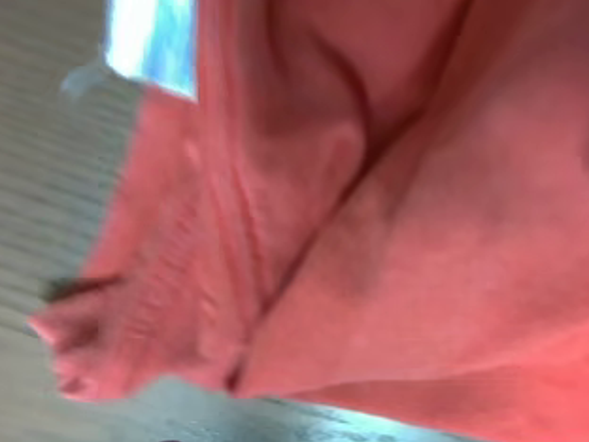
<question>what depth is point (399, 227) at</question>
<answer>about 17.3 cm</answer>
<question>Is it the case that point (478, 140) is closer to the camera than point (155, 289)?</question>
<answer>yep</answer>
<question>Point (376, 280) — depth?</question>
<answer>about 17.8 cm</answer>
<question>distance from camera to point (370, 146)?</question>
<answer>about 17.3 cm</answer>
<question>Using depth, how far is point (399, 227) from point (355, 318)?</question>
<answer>about 3.2 cm</answer>
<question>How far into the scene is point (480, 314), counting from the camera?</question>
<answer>about 17.7 cm</answer>
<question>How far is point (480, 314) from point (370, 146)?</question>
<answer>about 6.0 cm</answer>
